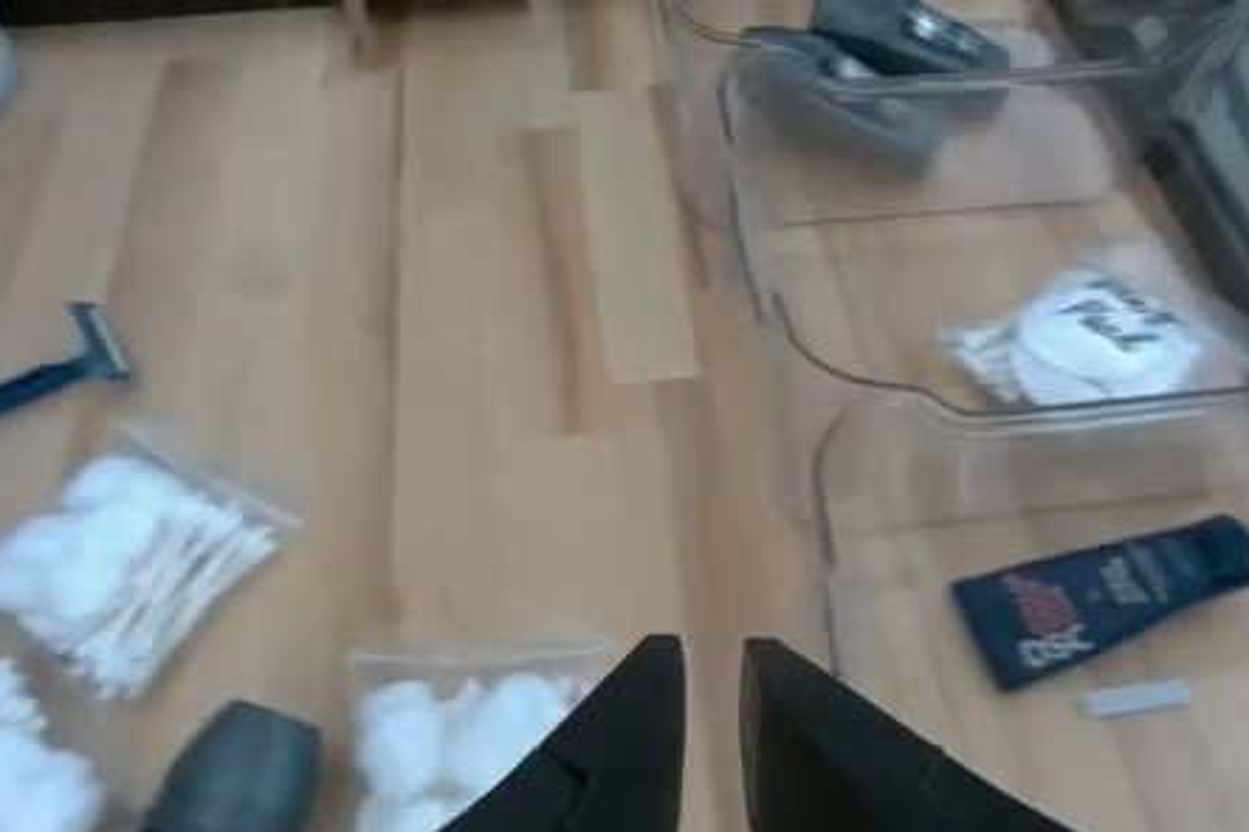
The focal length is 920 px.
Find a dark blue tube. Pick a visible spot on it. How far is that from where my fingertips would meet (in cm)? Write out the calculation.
Where the fingertips would meet: at (728, 669), depth ≈ 10.9 cm
Dark blue tube: at (1058, 607), depth ≈ 33.3 cm
Ahead = object depth − fingertip depth = 33.3 − 10.9 = 22.4 cm
Right of the fingertips ≈ 14.3 cm
Down from the fingertips ≈ 1.6 cm
Total distance = √(ahead² + right² + down²) = √(22.4² + 14.3² + 1.6²) = 26.6 cm
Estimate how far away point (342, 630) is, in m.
0.343
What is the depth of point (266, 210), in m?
0.457
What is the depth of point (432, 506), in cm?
37.0
